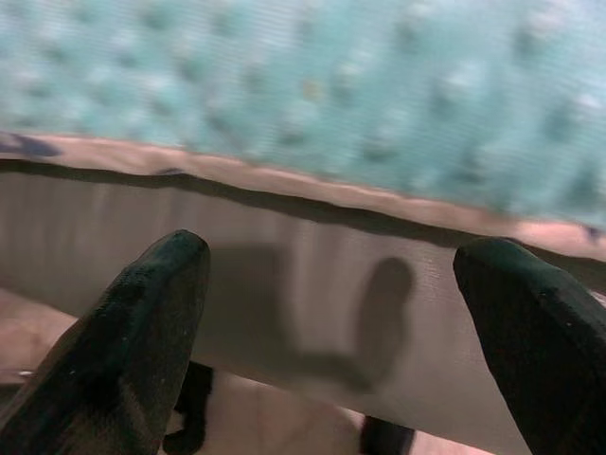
Operator: How much is the distance from the spot at (213, 86) to the spot at (564, 370)?
A. 8.3 inches
B. 4.0 inches
C. 17.2 inches
Robot: B
Operator: how far away is the spot at (585, 413) from the camera in this shot
A. 1.5 inches
B. 2.4 inches
Robot: B
Operator: Which is the more faraway one, the spot at (564, 370) or the spot at (427, 20)?
A. the spot at (564, 370)
B. the spot at (427, 20)
Robot: B
Operator: Which one is deeper in the image, the spot at (228, 85) or the spot at (276, 272)?
A. the spot at (276, 272)
B. the spot at (228, 85)
Robot: A
